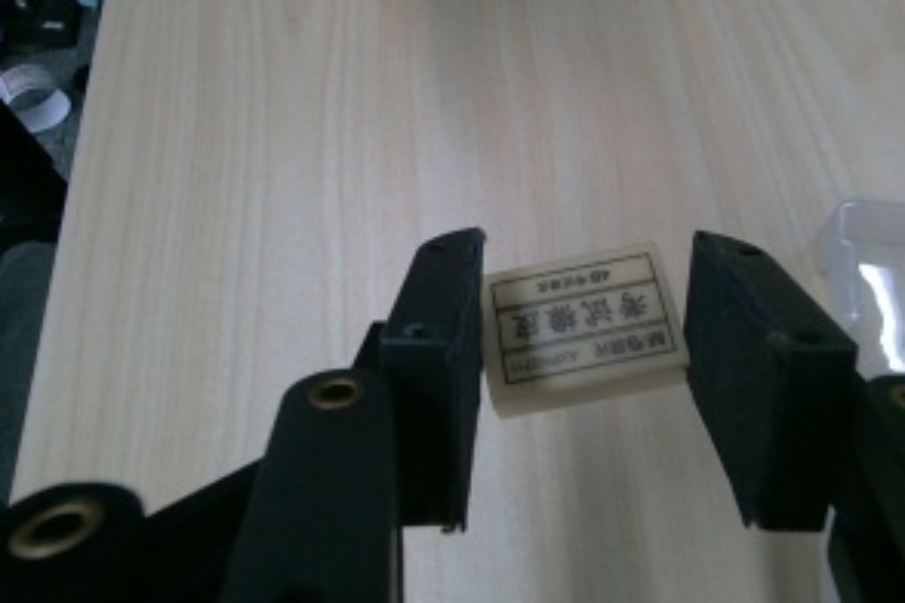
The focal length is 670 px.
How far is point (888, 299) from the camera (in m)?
0.171
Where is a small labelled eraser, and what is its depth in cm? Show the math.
Position in the image: (586, 346)
Edge pixels: (566, 259), (593, 398)
Span in the image = sqrt((593 - 566)^2 + (398 - 259)^2) = 142 px
Real span: about 2.2 cm
Depth = focal length * real span / span in the image = 670 * 2.2 / 142 = 10.4 cm
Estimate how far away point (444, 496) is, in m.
0.077
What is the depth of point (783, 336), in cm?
7.2
